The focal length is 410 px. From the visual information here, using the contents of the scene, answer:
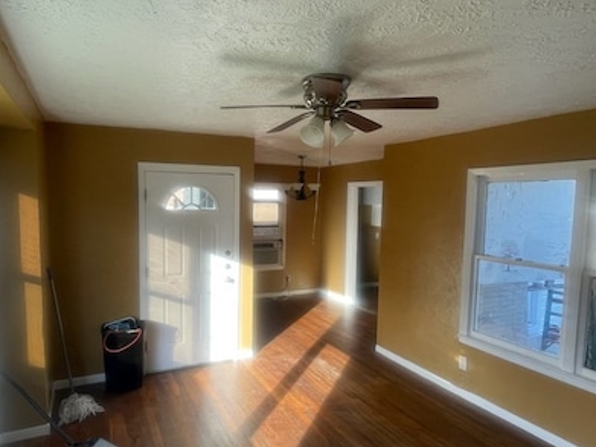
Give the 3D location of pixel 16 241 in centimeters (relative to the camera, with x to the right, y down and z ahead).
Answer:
(-186, 12, 253)

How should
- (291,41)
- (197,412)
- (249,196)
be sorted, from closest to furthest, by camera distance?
(291,41)
(197,412)
(249,196)

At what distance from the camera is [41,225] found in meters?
2.78

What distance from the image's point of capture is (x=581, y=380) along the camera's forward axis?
279 cm

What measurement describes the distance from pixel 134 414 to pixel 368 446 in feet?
5.65

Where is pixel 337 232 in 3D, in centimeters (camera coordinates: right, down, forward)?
(60, 16, 664)

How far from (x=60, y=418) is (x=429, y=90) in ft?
10.9

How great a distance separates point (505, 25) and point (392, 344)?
3.40 metres

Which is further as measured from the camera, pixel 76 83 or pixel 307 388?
pixel 307 388

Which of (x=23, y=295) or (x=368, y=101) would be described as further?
(x=23, y=295)

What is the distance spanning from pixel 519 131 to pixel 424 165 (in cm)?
90

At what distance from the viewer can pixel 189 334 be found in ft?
12.5

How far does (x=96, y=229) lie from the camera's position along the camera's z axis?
338 centimetres

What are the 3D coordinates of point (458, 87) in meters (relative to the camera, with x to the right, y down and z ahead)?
(0.84, -0.72, 2.29)

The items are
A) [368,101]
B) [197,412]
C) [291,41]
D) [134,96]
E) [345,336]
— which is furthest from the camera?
[345,336]

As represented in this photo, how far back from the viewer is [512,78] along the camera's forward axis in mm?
2140

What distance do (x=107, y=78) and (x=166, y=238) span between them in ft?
6.05

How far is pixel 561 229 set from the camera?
2.99m

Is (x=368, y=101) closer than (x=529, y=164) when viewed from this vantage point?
Yes

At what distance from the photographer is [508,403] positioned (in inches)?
126

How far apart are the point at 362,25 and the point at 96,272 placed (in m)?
2.96

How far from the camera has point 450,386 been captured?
12.0 ft

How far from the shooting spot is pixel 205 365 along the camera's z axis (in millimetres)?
3897
